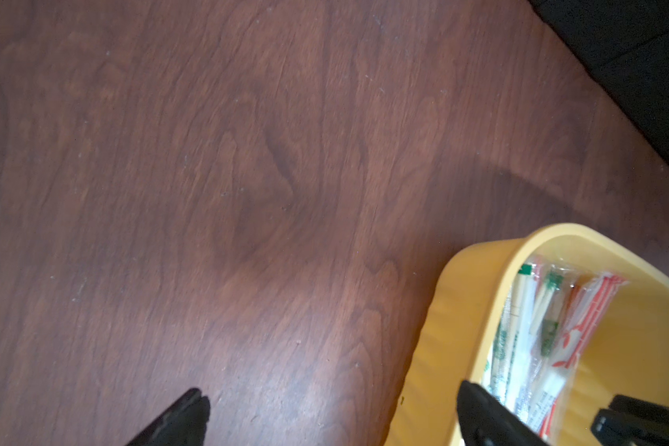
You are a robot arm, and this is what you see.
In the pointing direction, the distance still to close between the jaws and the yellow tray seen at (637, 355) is 6.9 centimeters.
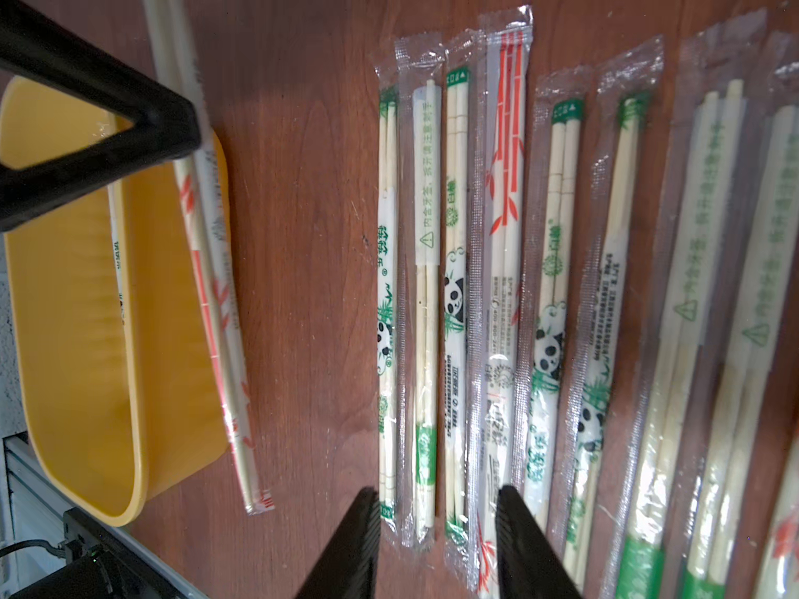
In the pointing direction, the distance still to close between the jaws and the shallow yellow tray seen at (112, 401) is 15.9 centimeters.
